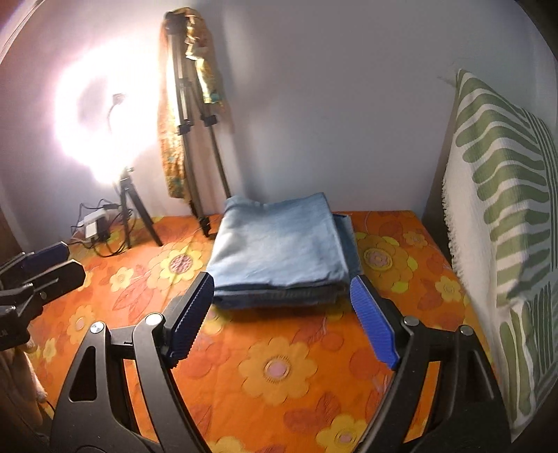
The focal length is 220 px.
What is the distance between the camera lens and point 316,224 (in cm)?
40.8

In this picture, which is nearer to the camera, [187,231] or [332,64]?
[332,64]

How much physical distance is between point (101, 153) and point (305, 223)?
49.7 centimetres

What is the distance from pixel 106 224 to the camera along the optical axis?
50.0 centimetres

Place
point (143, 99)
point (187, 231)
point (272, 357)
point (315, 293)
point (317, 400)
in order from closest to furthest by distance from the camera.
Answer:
1. point (317, 400)
2. point (272, 357)
3. point (315, 293)
4. point (143, 99)
5. point (187, 231)

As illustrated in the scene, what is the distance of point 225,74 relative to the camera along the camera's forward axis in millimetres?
353

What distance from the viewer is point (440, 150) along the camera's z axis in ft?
1.375

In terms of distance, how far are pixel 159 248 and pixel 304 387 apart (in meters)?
0.425

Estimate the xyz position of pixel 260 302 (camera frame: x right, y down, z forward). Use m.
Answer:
(-0.030, 0.122, 0.306)

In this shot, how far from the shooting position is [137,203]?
1.377 ft

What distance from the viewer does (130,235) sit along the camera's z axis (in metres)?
0.500

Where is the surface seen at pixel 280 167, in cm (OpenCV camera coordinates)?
(0.1, -12.2, 47.9)

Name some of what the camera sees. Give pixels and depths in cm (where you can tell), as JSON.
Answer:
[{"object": "green-striped pillow", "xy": [506, 209]}, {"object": "bedspread", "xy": [279, 366], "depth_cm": 24.2}]

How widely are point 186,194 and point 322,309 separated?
402 millimetres

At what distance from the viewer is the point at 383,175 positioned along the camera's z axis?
0.477m

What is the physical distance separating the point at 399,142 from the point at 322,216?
263mm

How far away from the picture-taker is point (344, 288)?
299 mm

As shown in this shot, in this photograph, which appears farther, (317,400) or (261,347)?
(261,347)
